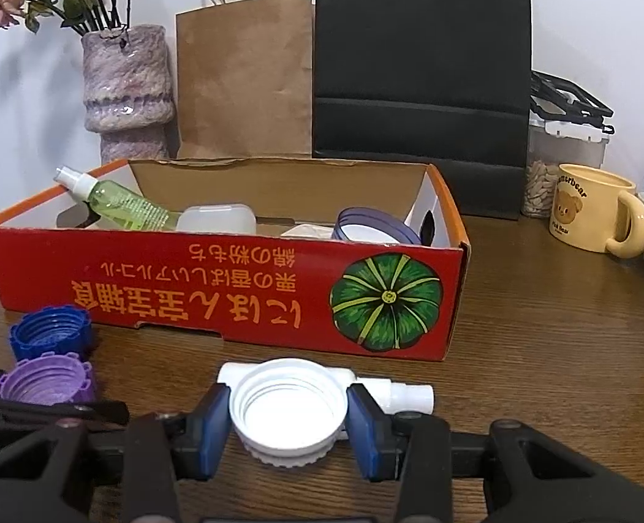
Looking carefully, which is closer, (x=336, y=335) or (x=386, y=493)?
(x=386, y=493)

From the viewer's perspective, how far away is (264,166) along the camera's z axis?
457 mm

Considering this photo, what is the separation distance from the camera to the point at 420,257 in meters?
0.228

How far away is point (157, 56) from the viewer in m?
0.565

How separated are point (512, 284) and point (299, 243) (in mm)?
210

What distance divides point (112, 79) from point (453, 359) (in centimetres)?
54.8

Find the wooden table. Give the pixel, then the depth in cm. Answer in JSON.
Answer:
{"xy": [563, 365], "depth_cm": 25.1}

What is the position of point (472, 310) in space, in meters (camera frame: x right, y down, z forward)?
(0.108, 0.034, 0.314)

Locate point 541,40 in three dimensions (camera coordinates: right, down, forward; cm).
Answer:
(31.1, -31.2, 53.3)

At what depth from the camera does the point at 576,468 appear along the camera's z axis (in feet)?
0.227

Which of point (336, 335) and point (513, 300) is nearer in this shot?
point (336, 335)

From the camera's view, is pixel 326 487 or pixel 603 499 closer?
pixel 603 499

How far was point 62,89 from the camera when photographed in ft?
2.252

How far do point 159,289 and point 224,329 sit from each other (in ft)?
0.151

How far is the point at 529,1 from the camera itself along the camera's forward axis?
1.385ft

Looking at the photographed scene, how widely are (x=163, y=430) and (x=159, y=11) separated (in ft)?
2.334

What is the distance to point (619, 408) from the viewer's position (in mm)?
211

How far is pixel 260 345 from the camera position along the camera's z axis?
26.8 cm
